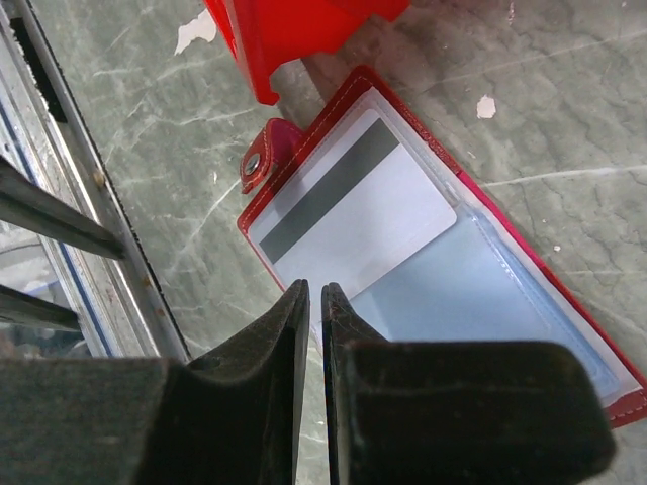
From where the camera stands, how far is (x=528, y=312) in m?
0.15

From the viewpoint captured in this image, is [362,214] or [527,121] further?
[362,214]

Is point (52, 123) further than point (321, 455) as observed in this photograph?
Yes

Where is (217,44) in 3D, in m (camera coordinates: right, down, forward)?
(-0.057, -0.098, 0.198)

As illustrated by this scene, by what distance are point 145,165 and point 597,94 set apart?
235mm

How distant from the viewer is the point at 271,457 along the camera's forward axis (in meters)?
0.07

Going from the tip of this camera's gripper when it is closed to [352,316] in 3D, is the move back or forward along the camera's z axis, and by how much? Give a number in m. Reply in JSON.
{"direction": "back", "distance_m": 0.045}

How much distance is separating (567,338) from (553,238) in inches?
1.44

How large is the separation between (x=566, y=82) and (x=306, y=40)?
8.8 centimetres

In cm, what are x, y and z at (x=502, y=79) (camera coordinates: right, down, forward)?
(5.9, -5.5, 13.6)

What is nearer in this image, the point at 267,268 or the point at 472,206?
the point at 472,206

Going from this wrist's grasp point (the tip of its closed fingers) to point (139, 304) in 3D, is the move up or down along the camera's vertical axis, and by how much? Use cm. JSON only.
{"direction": "down", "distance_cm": 3.0}

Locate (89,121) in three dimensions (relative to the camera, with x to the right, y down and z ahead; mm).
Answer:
(-166, -81, 270)

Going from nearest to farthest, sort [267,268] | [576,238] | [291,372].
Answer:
[291,372] → [576,238] → [267,268]

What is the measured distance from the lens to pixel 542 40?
12.8 cm

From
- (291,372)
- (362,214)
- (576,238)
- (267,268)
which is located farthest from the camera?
(267,268)

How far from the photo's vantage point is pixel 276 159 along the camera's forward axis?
0.17 meters

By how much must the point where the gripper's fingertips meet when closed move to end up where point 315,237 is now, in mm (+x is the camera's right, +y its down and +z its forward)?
(-4, -18, 37)

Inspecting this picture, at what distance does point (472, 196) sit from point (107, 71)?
236 millimetres

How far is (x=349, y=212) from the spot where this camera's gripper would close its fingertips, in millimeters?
40

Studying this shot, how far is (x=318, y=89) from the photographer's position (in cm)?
17.3

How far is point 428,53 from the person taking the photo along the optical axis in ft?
0.48

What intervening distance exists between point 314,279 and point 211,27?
0.14m

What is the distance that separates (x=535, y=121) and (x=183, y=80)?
0.579 ft

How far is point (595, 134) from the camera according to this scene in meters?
0.12

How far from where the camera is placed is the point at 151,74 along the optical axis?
22.7 cm

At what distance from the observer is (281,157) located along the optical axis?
17.8 cm
